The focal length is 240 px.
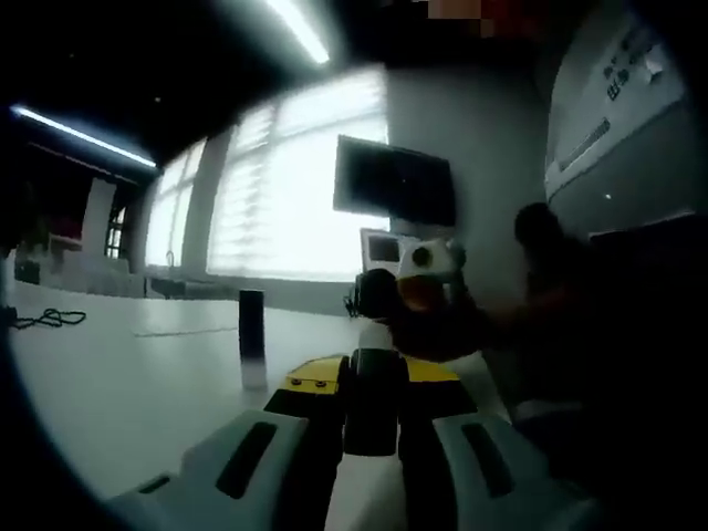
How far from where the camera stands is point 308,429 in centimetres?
5.6

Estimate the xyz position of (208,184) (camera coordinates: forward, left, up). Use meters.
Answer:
(2.226, 1.775, 0.834)

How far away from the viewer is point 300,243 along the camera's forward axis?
1.593 m

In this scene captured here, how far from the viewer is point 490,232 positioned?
111.4cm

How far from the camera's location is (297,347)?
0.450 metres

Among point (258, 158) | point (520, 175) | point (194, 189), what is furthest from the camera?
point (194, 189)

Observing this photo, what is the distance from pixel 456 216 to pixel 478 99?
94.7 cm

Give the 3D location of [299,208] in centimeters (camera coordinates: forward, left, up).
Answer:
(165.1, 45.2, 34.6)

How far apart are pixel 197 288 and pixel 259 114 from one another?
1.944m

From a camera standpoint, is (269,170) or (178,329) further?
(269,170)

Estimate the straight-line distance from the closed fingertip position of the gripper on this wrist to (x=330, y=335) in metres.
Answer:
0.498

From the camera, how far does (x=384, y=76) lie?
61.97 inches

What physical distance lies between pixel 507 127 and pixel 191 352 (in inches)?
70.72

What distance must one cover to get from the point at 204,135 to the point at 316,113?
217.8cm

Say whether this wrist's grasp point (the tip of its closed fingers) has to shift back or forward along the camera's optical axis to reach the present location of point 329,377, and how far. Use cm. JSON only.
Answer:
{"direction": "back", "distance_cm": 3.6}

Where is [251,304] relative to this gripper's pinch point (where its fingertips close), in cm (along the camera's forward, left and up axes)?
(12.3, 12.4, -0.6)

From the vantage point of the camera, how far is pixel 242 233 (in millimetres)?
1835

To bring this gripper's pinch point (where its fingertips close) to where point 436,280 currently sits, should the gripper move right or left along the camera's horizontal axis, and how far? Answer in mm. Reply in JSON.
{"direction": "right", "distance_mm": 89}

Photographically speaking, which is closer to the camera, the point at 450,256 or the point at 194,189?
the point at 450,256

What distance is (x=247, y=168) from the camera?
198.2cm

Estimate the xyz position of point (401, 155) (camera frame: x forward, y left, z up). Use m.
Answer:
(1.074, -0.195, 0.495)

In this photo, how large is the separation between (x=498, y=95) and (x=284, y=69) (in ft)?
7.781

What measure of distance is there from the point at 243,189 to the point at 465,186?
1.845m

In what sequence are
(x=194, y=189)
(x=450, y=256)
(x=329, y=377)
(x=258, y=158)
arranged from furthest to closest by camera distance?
(x=194, y=189) → (x=258, y=158) → (x=450, y=256) → (x=329, y=377)

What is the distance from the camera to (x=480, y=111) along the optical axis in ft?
4.016

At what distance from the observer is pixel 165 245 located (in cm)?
245.3

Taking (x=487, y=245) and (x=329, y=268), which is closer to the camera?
(x=487, y=245)
